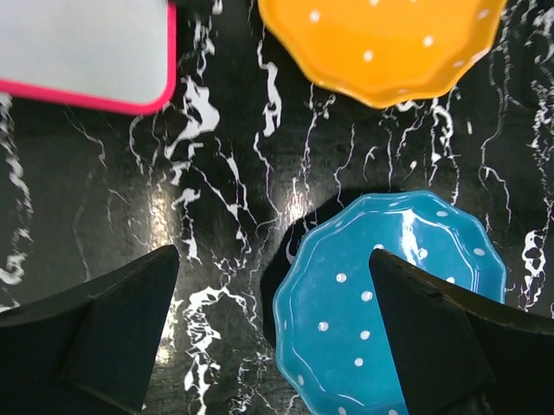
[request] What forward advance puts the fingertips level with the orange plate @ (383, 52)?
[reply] 172 mm.
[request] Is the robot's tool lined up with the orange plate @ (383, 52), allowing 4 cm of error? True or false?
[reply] False.
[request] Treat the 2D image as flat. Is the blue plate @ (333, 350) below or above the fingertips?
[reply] Below.
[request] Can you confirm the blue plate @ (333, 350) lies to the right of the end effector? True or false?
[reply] True.
